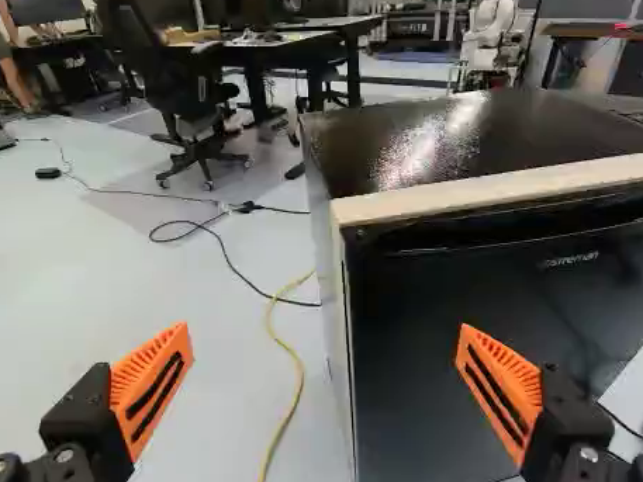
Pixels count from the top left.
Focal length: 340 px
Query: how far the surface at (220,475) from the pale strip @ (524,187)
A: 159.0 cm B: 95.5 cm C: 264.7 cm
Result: B
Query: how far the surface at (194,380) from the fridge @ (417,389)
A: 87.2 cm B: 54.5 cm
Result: A
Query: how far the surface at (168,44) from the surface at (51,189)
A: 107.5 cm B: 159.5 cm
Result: B
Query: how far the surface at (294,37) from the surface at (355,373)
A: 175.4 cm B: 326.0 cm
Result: A
